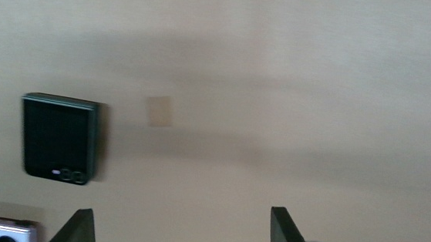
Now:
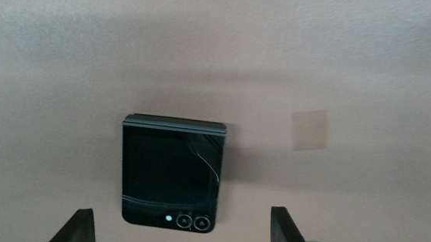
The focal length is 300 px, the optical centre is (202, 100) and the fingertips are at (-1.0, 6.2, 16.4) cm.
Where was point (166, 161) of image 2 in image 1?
[53, 127]
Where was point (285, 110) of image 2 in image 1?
[142, 95]
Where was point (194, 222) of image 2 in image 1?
[73, 176]
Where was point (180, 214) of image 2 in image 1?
[62, 169]
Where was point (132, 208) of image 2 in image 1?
[30, 163]
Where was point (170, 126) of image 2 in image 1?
[55, 101]
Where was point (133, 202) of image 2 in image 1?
[31, 158]
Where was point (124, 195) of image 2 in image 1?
[25, 152]
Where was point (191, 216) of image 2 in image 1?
[70, 170]
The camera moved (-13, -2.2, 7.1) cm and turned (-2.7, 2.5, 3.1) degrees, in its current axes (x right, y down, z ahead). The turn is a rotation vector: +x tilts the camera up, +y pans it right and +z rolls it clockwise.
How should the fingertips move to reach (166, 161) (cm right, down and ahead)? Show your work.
Same point in image 1: (53, 127)
Lens distortion: small
Without the rotation = (53, 127) rotated by (2.7, -2.5, -3.1) degrees = (38, 122)
Shift in x = 38 - 166 = -128 px
Pixels from centre = 38 - 202 = -164 px
Depth = (focal length · move right - pixels from centre · move ahead) / shift = (300 · (-13) - (-164) · 7.1) / (-128) = (-3900 - (-1164.4)) / (-128) = -2735.6 / (-128) = 21.4 cm
Right of the camera = (x - centre x) · depth / focal length = (166 - 202) · 21.4 / 300 = -2.6 cm
Down from the camera = (y - centre y) · depth / focal length = (161 - 100) · 21.4 / 300 = 4.4 cm
Offset = (right, down, depth) - fingertips = (-2.6, 4.4, 21.4) - (-1.0, 6.2, 16.4) = (-1.6, -1.8, 5.0) cm
If I closed now, would that point be between the fingertips? no
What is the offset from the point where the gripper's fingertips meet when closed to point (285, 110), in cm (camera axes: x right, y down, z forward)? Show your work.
Same point in image 1: (142, 95)
Lens distortion: small
Without the rotation = (142, 95) rotated by (2.7, -2.5, -3.1) degrees = (128, 84)
Shift in x = 128 - 285 = -157 px
Pixels from centre = 128 - 202 = -74 px
Depth = (focal length · move right - pixels from centre · move ahead) / shift = (300 · (-13) - (-74) · 7.1) / (-157) = (-3900 - (-525.4)) / (-157) = -3374.6 / (-157) = 21.5 cm
Right of the camera = (x - centre x) · depth / focal length = (285 - 202) · 21.5 / 300 = 5.9 cm
Down from the camera = (y - centre y) · depth / focal length = (110 - 100) · 21.5 / 300 = 0.7 cm
Offset = (right, down, depth) - fingertips = (5.9, 0.7, 21.5) - (-1.0, 6.2, 16.4) = (6.9, -5.5, 5.1) cm
If I closed now, would that point be between the fingertips? no
